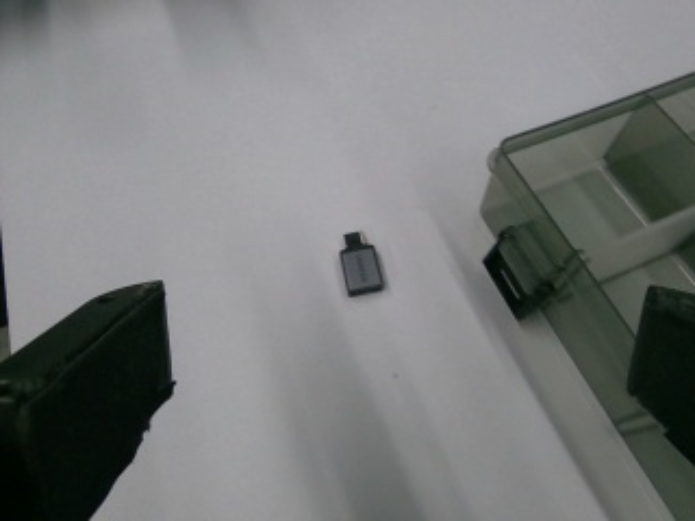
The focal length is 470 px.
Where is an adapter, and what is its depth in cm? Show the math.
Position in the image: (359, 268)
Endpoints: (340, 267), (379, 259)
Span in the image = sqrt((379 - 340)**2 + (267 - 259)**2) = 40 px
Real span ~ 1.5 cm
Distance from the camera = focal length * real span / span in the image = 470 * 1.5 / 40 = 17.6 cm
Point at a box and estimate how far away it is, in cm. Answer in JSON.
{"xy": [652, 205], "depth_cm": 19.1}
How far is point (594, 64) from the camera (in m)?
0.240
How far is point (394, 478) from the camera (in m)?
0.156
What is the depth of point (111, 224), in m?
0.205
